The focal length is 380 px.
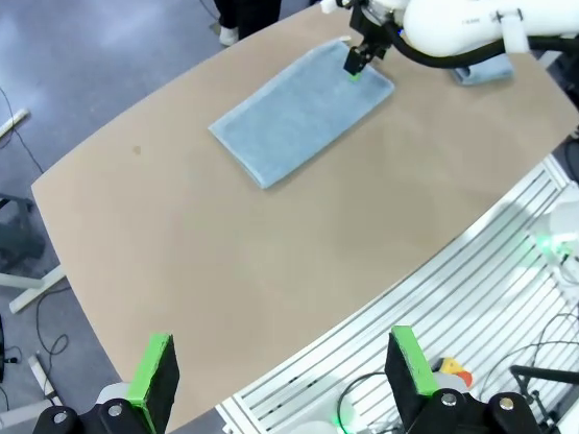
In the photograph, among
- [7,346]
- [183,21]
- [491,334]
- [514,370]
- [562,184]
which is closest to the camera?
[514,370]

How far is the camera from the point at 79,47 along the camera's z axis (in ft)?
6.104

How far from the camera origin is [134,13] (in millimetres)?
1908

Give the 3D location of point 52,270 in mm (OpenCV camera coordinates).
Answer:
(-1126, 243, 1544)

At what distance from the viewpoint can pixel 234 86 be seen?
748 millimetres

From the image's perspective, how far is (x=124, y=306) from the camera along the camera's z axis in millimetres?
640

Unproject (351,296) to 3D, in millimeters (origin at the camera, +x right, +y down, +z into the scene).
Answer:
(107, 138, 643)

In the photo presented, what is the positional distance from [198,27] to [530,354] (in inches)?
81.09

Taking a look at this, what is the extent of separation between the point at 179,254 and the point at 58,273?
1212mm

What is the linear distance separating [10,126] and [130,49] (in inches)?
32.74

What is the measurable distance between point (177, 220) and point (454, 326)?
0.622 metres

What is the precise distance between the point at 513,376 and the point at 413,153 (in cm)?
56.4

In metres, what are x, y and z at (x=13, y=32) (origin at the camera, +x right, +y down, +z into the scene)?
(-1.947, -1.348, 1.944)

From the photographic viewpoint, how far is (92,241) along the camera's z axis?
26.41 inches

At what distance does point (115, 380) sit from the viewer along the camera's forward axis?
1434 millimetres

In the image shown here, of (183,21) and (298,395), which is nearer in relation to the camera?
(298,395)

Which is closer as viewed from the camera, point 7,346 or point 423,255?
point 423,255

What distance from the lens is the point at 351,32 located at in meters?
0.782

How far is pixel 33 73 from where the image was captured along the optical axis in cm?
183.2

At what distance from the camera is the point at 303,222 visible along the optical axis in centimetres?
67.6

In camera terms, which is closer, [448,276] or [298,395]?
[298,395]

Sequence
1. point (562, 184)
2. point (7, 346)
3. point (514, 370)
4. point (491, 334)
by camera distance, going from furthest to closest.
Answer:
1. point (7, 346)
2. point (562, 184)
3. point (491, 334)
4. point (514, 370)

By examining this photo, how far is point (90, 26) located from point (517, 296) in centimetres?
249.7
